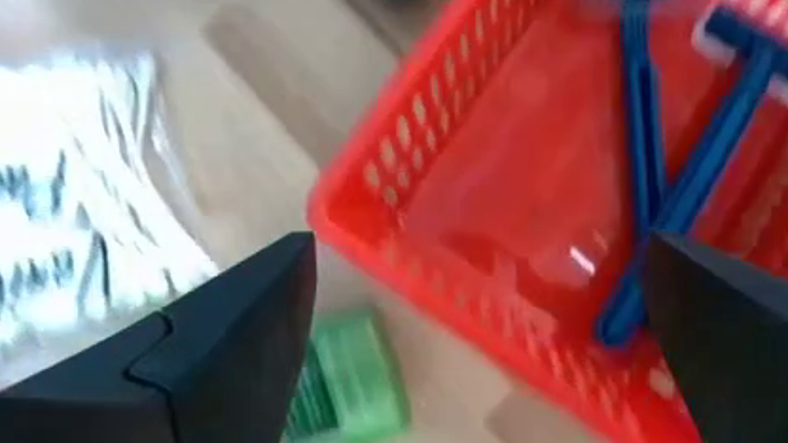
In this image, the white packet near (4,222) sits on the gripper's left.
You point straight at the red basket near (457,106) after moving 0.4 centimetres left and 0.6 centimetres up.
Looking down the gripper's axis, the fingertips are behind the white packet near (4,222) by 5.8 centimetres.
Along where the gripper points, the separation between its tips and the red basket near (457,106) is 8.5 centimetres.
